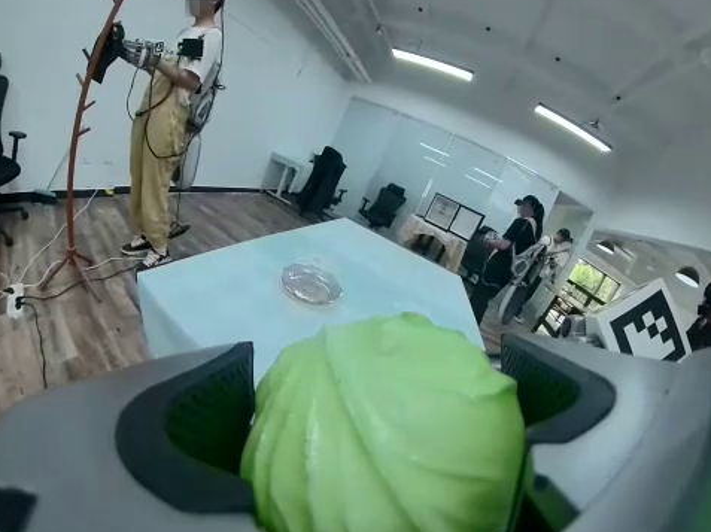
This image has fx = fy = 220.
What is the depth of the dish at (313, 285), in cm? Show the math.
Actual size: about 15.7 cm
Edges: (284, 268), (335, 299)
Size in pixels = sqrt((335 - 284)^2 + (299 - 268)^2) = 60 px
Distance from the camera = focal length * actual size / size in pixels = 220 * 15.7 / 60 = 57.6 cm
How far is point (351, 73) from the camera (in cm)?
399.6
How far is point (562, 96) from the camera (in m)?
2.762
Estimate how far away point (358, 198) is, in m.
4.490
